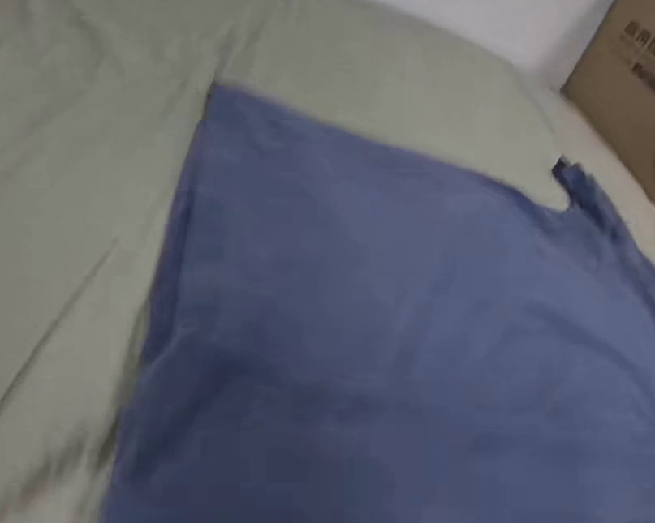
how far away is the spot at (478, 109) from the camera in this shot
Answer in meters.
Depth: 0.646 meters.
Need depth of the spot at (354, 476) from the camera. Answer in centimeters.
Around 19.5 centimeters.
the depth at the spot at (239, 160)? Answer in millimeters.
Maybe 322 millimeters.
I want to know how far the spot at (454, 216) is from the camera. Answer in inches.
It's about 15.3 inches away.
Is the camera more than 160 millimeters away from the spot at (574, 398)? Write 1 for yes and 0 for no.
1
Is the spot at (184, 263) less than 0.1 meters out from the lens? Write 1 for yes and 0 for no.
0
